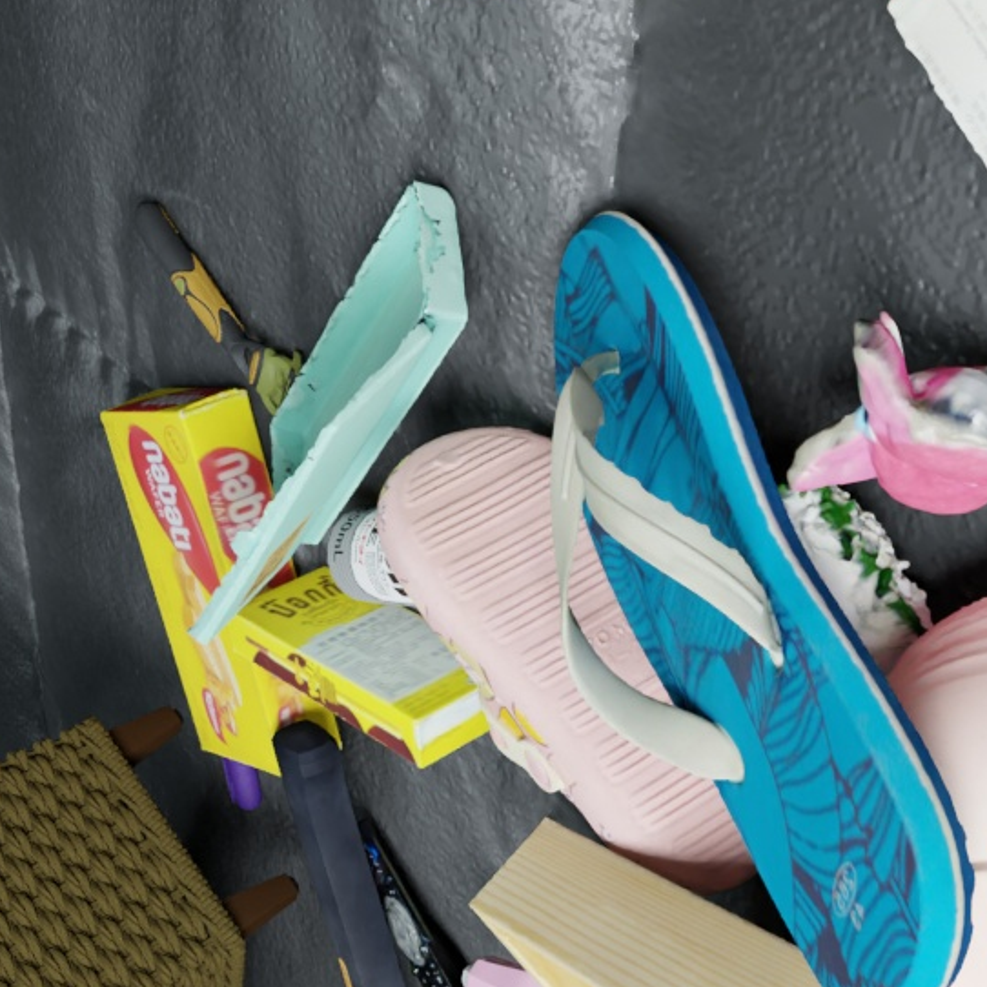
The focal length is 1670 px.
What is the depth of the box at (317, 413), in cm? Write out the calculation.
Edges: (454, 200), (194, 641)
Real size across the view ≈ 21.0 cm
Size in the image = √((454 - 194)² + (641 - 200)²) = 512 px
Distance from the camera = focal length · real size / size in the image = 1670 · 21.0 / 512 = 68.5 cm
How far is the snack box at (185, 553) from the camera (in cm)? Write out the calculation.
Edges: (170, 389), (273, 775)
Real size across the view ≈ 21.0 cm
Size in the image = √((273 - 170)² + (775 - 389)²) = 400 px
Distance from the camera = focal length · real size / size in the image = 1670 · 21.0 / 400 = 87.7 cm
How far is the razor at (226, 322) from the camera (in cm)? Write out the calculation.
Edges: (143, 200), (289, 390)
Real size across the view ≈ 11.7 cm
Size in the image = √((289 - 143)² + (390 - 200)²) = 240 px
Distance from the camera = focal length · real size / size in the image = 1670 · 11.7 / 240 = 81.4 cm
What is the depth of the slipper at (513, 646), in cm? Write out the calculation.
Edges: (477, 428), (704, 893)
Real size across the view ≈ 19.4 cm
Size in the image = √((704 - 477)² + (893 - 428)²) = 517 px
Distance from the camera = focal length · real size / size in the image = 1670 · 19.4 / 517 = 62.7 cm
